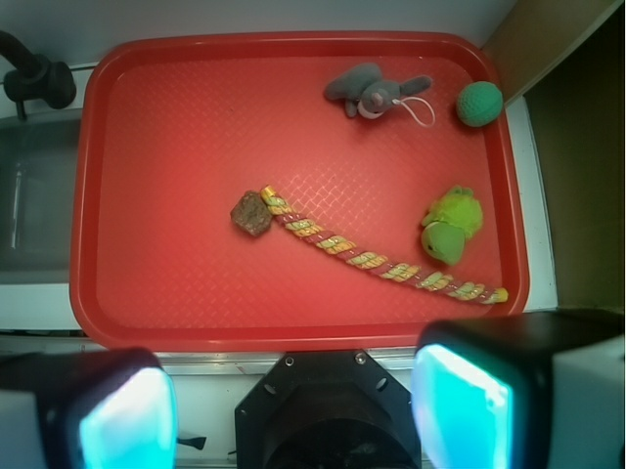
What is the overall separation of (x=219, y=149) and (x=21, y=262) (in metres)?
0.23

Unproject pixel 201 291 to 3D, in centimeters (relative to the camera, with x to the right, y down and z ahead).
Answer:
(-8.6, 4.7, 29.0)

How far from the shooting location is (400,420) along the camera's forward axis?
0.26m

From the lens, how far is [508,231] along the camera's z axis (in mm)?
288

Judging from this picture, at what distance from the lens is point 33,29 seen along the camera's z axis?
10.75 inches

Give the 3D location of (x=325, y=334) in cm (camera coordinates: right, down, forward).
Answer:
(2.4, 8.2, 27.5)

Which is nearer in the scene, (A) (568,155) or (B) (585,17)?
(B) (585,17)

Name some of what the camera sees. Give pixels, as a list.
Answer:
- rope (377,258)

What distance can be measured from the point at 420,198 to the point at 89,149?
31.2 cm

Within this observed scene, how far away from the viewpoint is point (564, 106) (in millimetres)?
271

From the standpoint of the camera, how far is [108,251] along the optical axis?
29.3cm

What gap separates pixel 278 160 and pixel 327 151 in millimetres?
47

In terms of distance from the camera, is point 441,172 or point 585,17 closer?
point 585,17

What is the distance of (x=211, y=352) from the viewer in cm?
27.2

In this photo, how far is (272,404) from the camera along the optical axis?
0.27 metres

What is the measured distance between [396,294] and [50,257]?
0.33 m

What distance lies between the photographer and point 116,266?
0.29 m
